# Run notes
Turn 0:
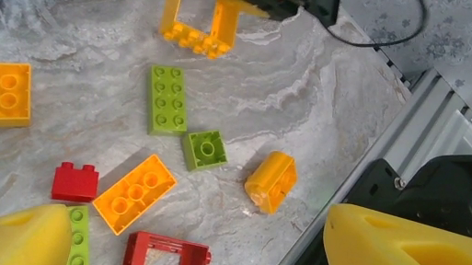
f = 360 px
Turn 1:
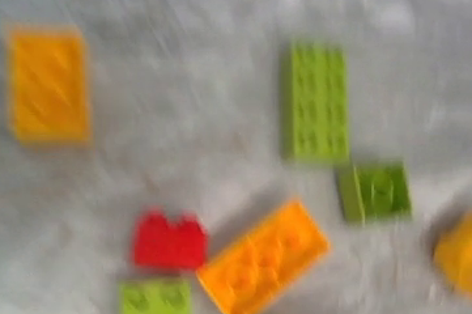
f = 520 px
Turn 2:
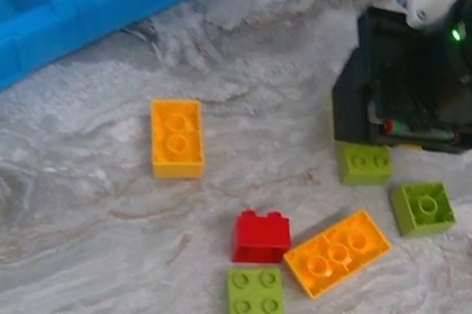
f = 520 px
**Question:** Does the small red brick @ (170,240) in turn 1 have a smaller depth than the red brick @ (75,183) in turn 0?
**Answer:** Yes.

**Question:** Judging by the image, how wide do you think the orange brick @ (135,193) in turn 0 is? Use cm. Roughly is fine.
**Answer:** 3

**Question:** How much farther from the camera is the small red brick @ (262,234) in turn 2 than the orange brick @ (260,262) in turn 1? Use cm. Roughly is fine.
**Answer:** 5

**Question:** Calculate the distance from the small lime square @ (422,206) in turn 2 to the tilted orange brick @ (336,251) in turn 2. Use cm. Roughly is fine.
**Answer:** 8

